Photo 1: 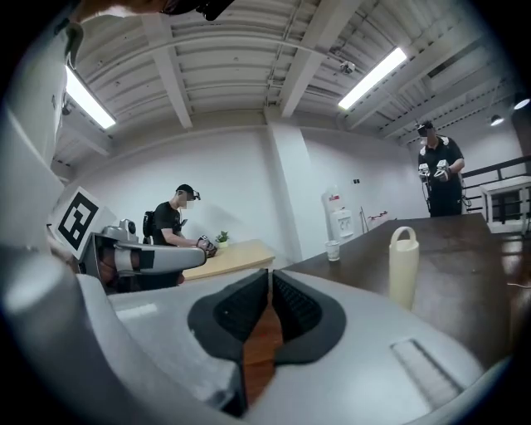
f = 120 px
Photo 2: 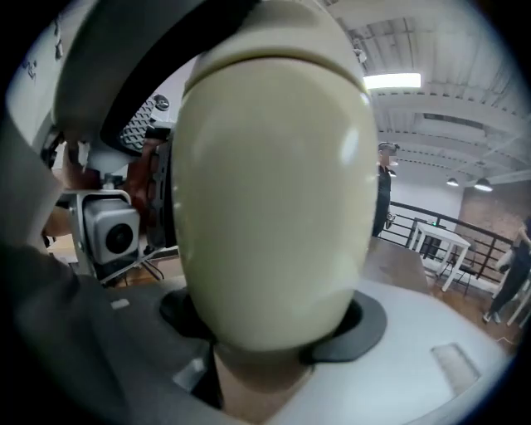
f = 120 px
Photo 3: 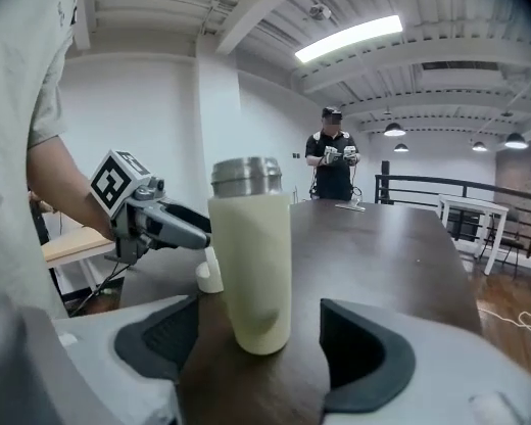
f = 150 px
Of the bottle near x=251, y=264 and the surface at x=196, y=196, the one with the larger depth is the surface at x=196, y=196.
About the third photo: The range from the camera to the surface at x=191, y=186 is 1.64 m.
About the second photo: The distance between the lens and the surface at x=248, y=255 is 0.05 m.
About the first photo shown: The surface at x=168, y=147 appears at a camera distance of 1.53 m.
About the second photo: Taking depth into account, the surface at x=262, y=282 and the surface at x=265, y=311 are 0.02 m apart.
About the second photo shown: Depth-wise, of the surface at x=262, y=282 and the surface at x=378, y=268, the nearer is the surface at x=262, y=282.
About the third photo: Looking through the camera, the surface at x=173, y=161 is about 1.48 m away.
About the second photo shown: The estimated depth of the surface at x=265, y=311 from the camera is 0.06 m.
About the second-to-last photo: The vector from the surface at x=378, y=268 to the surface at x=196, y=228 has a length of 0.72 m.
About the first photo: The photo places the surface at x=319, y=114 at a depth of 2.19 m.
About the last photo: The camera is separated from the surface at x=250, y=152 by 2.11 m.
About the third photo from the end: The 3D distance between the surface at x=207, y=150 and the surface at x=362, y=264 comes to 2.17 m.
